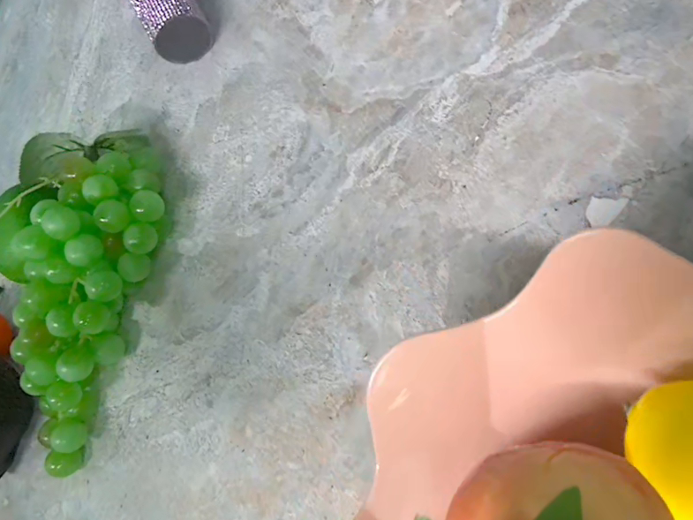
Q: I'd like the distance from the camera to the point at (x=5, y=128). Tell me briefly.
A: 56.4 cm from the camera.
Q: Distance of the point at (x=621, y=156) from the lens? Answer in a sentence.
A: The point at (x=621, y=156) sits about 26.0 cm away.
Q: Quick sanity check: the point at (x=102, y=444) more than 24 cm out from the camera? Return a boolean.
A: true
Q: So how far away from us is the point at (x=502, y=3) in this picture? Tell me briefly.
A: Approximately 31.2 cm.
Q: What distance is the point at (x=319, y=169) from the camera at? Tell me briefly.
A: About 36.7 cm.
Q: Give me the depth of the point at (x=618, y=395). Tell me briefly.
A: 22.4 cm.
